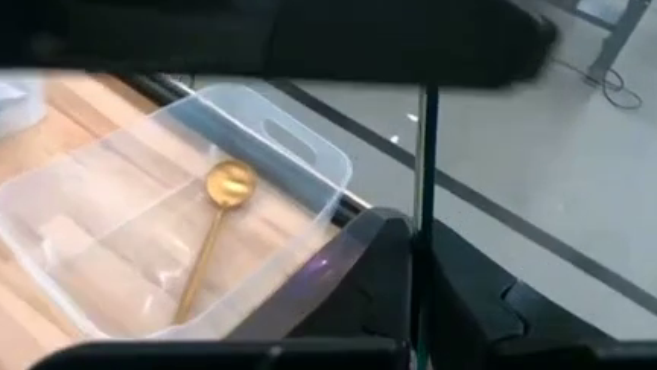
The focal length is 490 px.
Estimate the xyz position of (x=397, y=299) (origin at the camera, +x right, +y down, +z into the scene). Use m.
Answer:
(0.010, 0.016, 0.070)

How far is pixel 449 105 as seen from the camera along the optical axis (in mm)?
2026

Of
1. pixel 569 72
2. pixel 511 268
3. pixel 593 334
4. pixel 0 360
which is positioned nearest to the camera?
pixel 593 334

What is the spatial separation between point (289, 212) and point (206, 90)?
12.0 cm

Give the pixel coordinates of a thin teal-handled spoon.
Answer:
(417, 180)

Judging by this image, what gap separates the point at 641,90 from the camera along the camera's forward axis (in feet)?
7.98

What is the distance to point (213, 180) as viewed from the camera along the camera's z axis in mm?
414

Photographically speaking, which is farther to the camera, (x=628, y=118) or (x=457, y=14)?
(x=628, y=118)

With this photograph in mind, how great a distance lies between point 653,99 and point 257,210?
2.65 metres

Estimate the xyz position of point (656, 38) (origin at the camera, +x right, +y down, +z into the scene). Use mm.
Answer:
(2091, -927, 2909)

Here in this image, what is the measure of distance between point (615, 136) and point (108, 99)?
2204 mm

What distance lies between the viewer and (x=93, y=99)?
0.48 m

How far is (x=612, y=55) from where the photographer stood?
7.644 ft

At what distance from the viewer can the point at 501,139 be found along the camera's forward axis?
6.346 ft

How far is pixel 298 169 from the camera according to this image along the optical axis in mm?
414

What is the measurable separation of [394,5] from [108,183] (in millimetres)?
398

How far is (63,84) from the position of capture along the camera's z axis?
0.49m

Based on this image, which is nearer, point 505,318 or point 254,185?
point 505,318
